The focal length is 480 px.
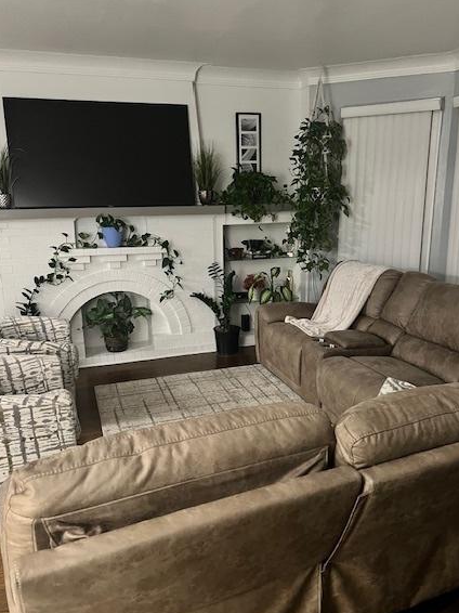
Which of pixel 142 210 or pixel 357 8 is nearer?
pixel 357 8

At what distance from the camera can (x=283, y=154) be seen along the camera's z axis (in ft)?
16.1

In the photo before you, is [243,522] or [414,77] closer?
[243,522]

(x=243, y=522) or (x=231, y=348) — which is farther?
(x=231, y=348)

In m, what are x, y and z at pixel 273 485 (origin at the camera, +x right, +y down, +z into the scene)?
(0.12, 0.48, 1.28)

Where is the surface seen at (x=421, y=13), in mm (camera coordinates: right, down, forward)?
(1218, -1855, 3034)

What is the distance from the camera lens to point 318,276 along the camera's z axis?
4.97 metres

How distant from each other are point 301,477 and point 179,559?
40 centimetres

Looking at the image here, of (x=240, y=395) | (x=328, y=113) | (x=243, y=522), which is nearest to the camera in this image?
(x=243, y=522)

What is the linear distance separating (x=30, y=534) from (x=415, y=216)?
13.7ft

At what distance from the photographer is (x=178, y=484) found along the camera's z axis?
4.05 ft

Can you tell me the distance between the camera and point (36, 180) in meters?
4.16

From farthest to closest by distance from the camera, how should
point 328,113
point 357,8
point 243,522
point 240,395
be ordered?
point 328,113 → point 240,395 → point 357,8 → point 243,522

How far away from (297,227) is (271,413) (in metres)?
3.36

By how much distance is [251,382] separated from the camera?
4.02 meters

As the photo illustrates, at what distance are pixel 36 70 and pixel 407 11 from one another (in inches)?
115

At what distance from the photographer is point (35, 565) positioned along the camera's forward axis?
3.40 feet

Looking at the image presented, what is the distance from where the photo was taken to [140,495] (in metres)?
1.20

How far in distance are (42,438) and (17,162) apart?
2819 mm

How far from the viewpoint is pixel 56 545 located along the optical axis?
1.16 metres

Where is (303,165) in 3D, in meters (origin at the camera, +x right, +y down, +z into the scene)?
(0.70, -1.34, 4.56)

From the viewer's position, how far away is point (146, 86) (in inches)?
171

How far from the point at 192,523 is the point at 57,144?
3.85 meters
